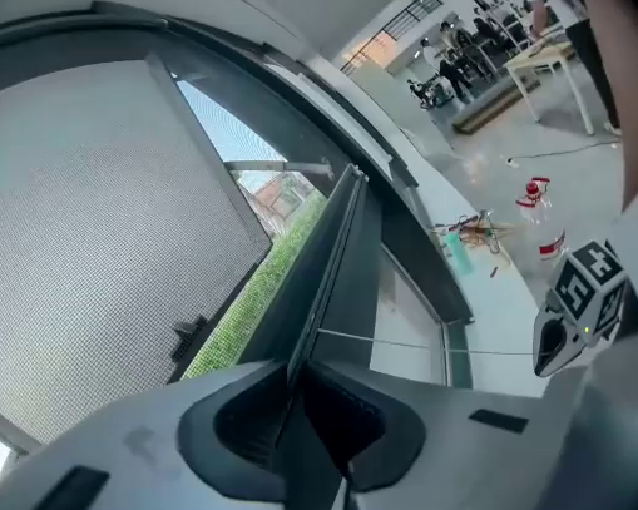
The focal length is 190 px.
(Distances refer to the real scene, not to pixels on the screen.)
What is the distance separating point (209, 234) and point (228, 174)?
7.55 inches

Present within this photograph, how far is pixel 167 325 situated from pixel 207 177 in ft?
1.356

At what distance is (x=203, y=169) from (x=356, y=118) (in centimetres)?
191.4

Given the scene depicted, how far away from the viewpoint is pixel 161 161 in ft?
1.158

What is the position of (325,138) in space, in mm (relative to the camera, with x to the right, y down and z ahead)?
(20, -271, 409)

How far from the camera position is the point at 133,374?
0.721 ft

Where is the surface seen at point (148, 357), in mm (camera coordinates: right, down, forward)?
(-336, 205, 256)

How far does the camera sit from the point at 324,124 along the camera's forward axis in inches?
15.73

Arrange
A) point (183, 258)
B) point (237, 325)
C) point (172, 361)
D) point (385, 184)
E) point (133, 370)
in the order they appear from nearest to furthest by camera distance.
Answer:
point (133, 370) < point (172, 361) < point (183, 258) < point (385, 184) < point (237, 325)

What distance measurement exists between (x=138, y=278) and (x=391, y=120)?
9.972 feet

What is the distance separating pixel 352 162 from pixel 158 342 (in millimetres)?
593

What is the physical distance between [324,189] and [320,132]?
150 millimetres

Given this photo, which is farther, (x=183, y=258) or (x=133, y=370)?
(x=183, y=258)

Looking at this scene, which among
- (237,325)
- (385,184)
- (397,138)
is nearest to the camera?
(385,184)

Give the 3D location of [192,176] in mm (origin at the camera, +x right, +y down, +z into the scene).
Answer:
(-337, -223, 430)

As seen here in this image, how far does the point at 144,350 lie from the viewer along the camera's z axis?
0.836 ft

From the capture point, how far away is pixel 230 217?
1.721ft

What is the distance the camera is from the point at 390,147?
1.988 m

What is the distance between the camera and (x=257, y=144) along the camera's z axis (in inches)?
18.39

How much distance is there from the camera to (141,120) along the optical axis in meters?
0.301

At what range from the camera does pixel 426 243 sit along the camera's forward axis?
51.6cm

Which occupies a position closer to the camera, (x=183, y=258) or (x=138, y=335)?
(x=138, y=335)

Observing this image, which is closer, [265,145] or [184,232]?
[184,232]
